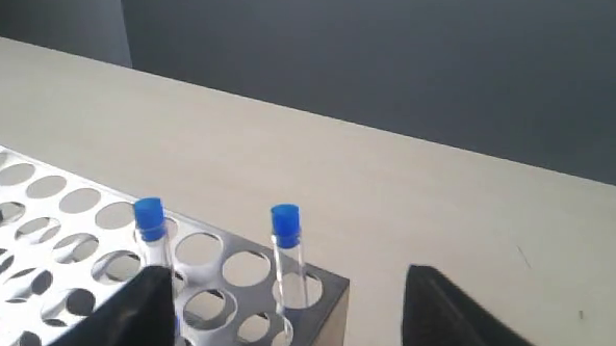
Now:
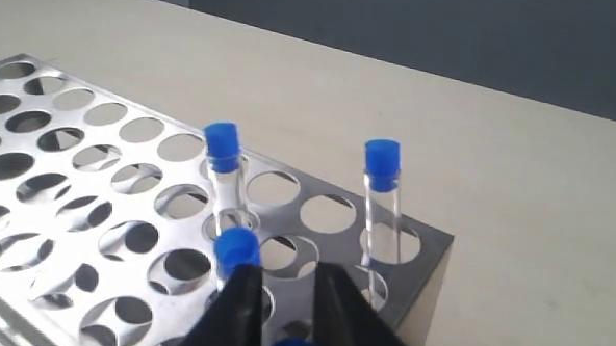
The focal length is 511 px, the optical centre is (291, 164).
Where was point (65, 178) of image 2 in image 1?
[7, 250]
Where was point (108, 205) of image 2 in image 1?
[49, 273]
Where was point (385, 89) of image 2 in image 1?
[314, 141]
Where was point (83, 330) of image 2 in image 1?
out of view
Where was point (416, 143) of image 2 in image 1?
[341, 191]
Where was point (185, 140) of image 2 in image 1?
[121, 208]
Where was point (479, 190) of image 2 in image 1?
[395, 231]
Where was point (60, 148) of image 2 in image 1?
[3, 222]
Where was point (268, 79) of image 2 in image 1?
[206, 136]
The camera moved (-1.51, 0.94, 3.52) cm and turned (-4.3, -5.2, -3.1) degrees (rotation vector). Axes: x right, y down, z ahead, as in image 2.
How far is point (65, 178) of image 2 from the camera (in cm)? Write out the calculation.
In image 1: (7, 250)
Lens distortion: small
With the camera's turn undone = (7, 250) rotated by (4.3, 5.2, 3.1) degrees = (64, 195)
Disparity in y = 195 − 178 = 17 px
Pixels from centre = 195 − 164 = 31 px
Depth = (focal length × move down − pixels from centre × move ahead) ÷ disparity = (511 × 0.94 − 31 × 3.52) ÷ 17 = (480.34 − 109.12) ÷ 17 = 371.22 ÷ 17 = 21.8 cm
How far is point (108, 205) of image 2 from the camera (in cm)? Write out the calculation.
In image 1: (49, 273)
Lens distortion: small
With the camera's turn undone = (49, 273) rotated by (4.3, 5.2, 3.1) degrees = (102, 219)
Disparity in y = 219 − 205 = 14 px
Pixels from centre = 219 − 164 = 55 px
Depth = (focal length × move down − pixels from centre × move ahead) ÷ disparity = (511 × 0.94 − 55 × 3.52) ÷ 14 = (480.34 − 193.6) ÷ 14 = 286.74 ÷ 14 = 20.5 cm
